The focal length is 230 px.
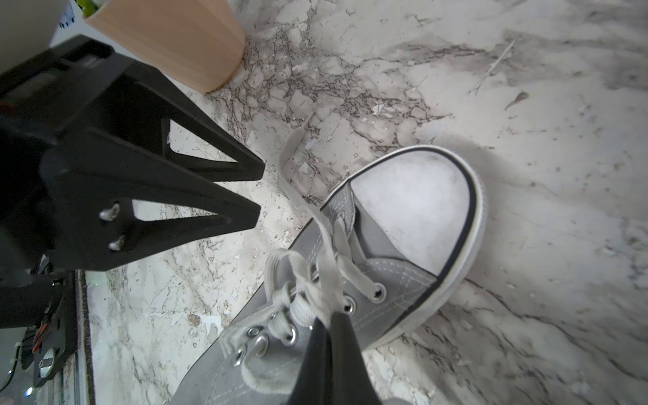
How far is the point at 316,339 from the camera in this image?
3.09 inches

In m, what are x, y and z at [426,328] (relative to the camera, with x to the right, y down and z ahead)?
(0.060, 0.070, 0.134)

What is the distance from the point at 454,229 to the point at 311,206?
0.11m

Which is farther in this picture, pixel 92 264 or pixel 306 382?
pixel 92 264

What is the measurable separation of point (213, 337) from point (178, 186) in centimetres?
16.3

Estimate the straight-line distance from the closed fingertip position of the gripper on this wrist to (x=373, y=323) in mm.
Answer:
29

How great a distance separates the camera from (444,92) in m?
0.17

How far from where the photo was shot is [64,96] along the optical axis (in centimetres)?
8.0

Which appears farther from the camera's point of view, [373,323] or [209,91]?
[209,91]

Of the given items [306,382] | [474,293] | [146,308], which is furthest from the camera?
[146,308]

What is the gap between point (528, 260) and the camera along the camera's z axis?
4.86 inches

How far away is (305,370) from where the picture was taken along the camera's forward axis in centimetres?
6.7

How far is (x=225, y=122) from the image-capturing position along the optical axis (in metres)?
0.29

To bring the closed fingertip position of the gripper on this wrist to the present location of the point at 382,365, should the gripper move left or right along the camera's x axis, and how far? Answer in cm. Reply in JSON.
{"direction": "right", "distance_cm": 3.4}

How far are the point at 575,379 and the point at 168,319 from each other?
304mm

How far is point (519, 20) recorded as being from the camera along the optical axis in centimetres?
16.4

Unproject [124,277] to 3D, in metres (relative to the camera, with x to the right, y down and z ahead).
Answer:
(-0.252, 0.090, 0.284)

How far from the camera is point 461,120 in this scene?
16.1 centimetres

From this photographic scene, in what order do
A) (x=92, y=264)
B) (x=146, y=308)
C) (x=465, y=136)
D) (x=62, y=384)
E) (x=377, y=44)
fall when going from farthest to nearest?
(x=62, y=384)
(x=146, y=308)
(x=377, y=44)
(x=465, y=136)
(x=92, y=264)

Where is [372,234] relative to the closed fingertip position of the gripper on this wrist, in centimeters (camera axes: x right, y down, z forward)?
(2.5, -3.4, 2.5)

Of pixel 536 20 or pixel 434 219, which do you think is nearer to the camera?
pixel 434 219

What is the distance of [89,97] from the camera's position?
3.31 inches

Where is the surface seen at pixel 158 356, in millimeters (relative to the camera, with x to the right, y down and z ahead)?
(-163, 141, 221)

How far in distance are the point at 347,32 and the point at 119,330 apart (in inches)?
15.73

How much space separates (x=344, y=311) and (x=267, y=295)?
0.154ft

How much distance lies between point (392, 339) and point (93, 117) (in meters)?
0.17

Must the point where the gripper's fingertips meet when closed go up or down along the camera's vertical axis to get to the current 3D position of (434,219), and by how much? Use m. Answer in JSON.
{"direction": "up", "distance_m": 0.042}
